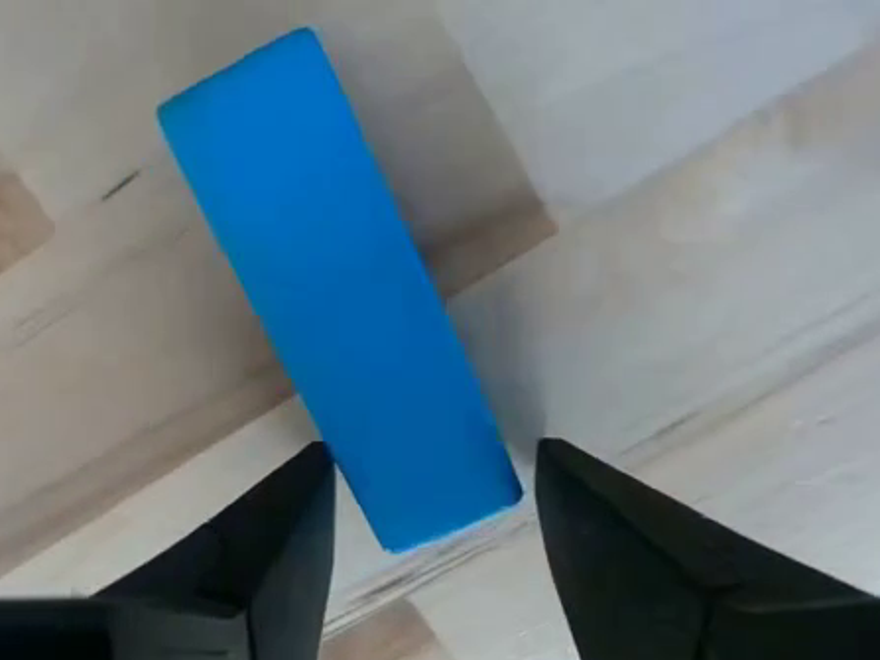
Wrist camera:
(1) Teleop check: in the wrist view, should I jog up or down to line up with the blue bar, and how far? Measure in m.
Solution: 0.035 metres up
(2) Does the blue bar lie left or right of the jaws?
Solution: left
